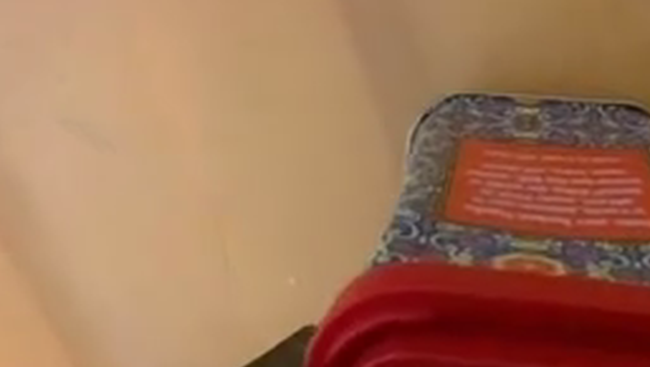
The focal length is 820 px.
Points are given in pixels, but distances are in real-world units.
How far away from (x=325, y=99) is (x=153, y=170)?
43 millimetres

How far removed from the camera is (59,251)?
195 millimetres

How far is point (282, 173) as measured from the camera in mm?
168

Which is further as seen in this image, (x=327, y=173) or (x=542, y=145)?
(x=327, y=173)

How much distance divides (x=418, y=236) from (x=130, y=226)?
11.5 cm

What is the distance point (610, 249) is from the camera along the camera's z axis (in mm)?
78

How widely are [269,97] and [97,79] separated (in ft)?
0.124

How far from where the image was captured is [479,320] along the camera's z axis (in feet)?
0.223

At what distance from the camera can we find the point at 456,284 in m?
0.070

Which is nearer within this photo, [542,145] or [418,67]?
[542,145]

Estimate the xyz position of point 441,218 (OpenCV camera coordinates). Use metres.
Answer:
(0.013, 0.004, 0.086)

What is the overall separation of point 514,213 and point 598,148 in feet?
0.102

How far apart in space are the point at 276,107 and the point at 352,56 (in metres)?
0.019

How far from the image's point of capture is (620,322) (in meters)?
0.065

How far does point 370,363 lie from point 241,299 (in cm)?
11.5

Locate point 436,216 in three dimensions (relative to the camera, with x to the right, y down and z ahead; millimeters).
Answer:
(12, 4, 87)

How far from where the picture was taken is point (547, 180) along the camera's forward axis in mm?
98

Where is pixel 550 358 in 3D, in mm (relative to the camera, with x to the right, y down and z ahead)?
(19, 14, 65)

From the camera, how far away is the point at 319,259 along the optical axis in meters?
0.171

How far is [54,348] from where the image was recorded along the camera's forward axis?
0.206m
